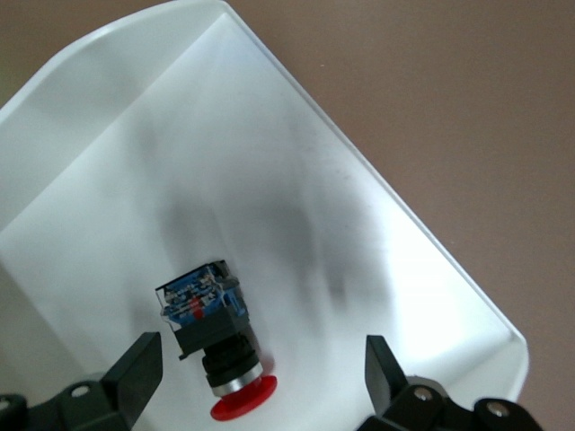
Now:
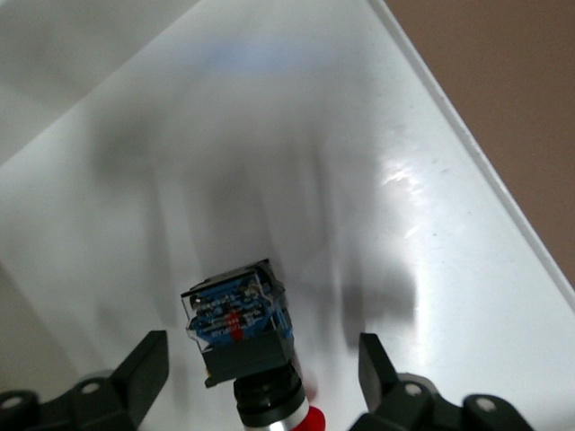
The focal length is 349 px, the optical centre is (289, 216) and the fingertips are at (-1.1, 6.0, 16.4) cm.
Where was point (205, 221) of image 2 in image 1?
[174, 235]
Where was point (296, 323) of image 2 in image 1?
[251, 309]
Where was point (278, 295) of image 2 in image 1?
[232, 286]
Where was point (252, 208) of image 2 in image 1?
[208, 223]
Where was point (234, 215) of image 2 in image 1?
[196, 229]
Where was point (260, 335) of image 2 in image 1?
[215, 312]
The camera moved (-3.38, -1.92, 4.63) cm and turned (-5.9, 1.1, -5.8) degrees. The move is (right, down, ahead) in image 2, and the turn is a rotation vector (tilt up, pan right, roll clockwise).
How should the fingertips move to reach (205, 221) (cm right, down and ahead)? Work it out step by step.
In image 1: (174, 235)
Lens distortion: small
Without the rotation = (174, 235) rotated by (5.9, -1.1, 5.8) degrees = (167, 187)
Disparity in x = 167 - 205 = -38 px
Pixels from centre = 167 - 289 = -122 px
Depth = (focal length · move right - pixels from centre · move ahead) / disparity = (349 · (-3.38) - (-122) · 4.63) / (-38) = (-1179.62 - (-564.86)) / (-38) = -614.76 / (-38) = 16.2 cm
Right of the camera = (x - centre x) · depth / focal length = (205 - 289) · 16.2 / 349 = -3.9 cm
Down from the camera = (y - centre y) · depth / focal length = (221 - 216) · 16.2 / 349 = 0.2 cm
Offset = (right, down, depth) - fingertips = (-3.9, 0.2, 16.2) - (-1.1, 6.0, 16.4) = (-2.8, -5.8, -0.2) cm
Between the fingers? no
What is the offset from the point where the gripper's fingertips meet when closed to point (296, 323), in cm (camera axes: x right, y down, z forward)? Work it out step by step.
In image 1: (251, 309)
Lens distortion: small
Without the rotation = (251, 309) rotated by (5.9, -1.1, 5.8) degrees = (238, 267)
Disparity in x = 238 - 296 = -58 px
Pixels from centre = 238 - 289 = -51 px
Depth = (focal length · move right - pixels from centre · move ahead) / disparity = (349 · (-3.38) - (-51) · 4.63) / (-58) = (-1179.62 - (-236.13)) / (-58) = -943.49 / (-58) = 16.3 cm
Right of the camera = (x - centre x) · depth / focal length = (296 - 289) · 16.3 / 349 = 0.3 cm
Down from the camera = (y - centre y) · depth / focal length = (323 - 216) · 16.3 / 349 = 5.0 cm
Offset = (right, down, depth) - fingertips = (0.3, 5.0, 16.3) - (-1.1, 6.0, 16.4) = (1.4, -1.0, -0.1) cm
Between the fingers? yes
